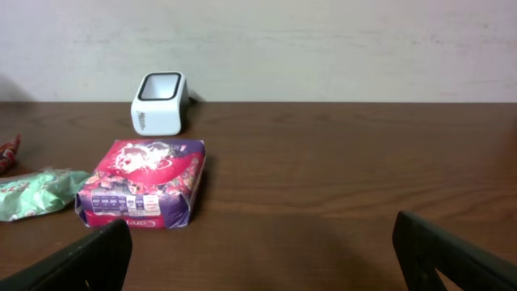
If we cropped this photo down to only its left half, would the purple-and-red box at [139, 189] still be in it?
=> yes
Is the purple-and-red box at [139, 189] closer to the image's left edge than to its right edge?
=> yes
